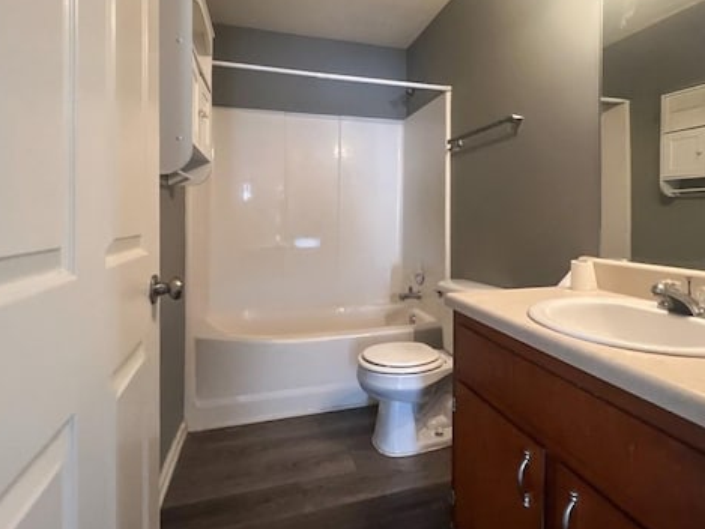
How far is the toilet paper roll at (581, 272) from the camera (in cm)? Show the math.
Edge pixels: (583, 257), (583, 291)
Actual span ≈ 11.4 cm
Span in the image = 291 - 257 = 34 px
Focal length ≈ 420 px
Distance from the camera = focal length × actual span / span in the image = 420 × 11.4 / 34 = 140.8 cm
